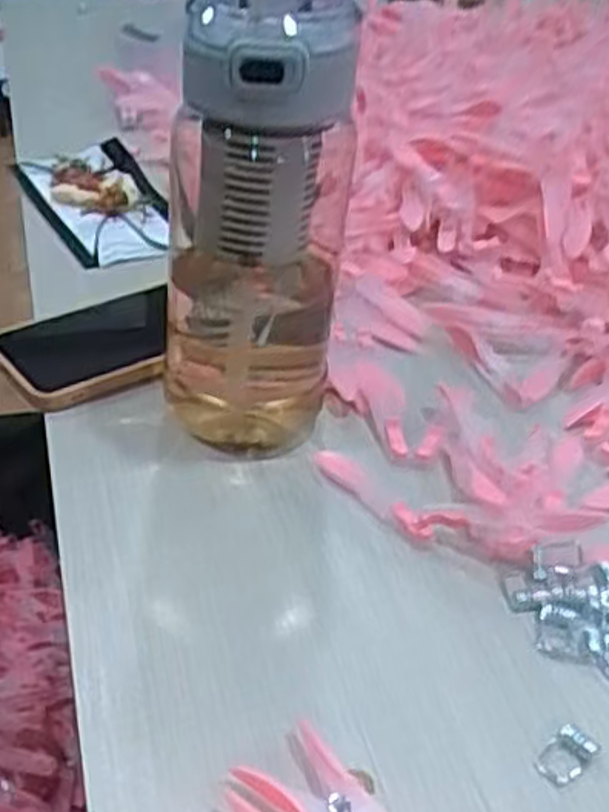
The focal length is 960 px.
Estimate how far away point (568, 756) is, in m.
0.342
